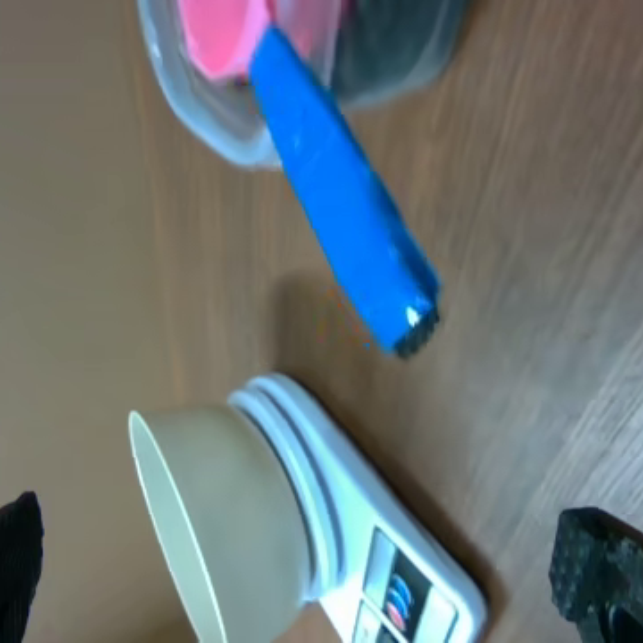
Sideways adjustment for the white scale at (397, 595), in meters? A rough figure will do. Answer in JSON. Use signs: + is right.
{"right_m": 0.05}
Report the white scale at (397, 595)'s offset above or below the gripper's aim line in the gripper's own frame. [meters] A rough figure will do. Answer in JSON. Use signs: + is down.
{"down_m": 0.18}
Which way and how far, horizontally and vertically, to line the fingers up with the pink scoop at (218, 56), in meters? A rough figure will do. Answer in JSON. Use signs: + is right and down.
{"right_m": -0.03, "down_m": -0.07}
